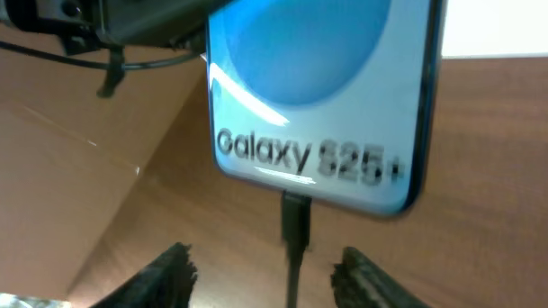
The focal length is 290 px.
The surface at column 358, row 94 is at a depth of 7.3 centimeters.
From where the picture was taken, the surface at column 162, row 264 is about 7.5 centimeters away.
The surface at column 383, row 201 appears at a camera distance of 7.4 centimeters.
The surface at column 311, row 136 is at a depth of 8.4 centimeters.
In this image, the depth of the surface at column 74, row 261 is roughly 79.6 centimeters.
Seen from the camera, the surface at column 230, row 114 lies at a depth of 10.1 centimeters.
The camera sees the surface at column 363, row 132 at a depth of 7.4 centimeters.
The distance separating the surface at column 74, row 261 and the surface at column 363, row 132 is roughly 97.5 centimeters.
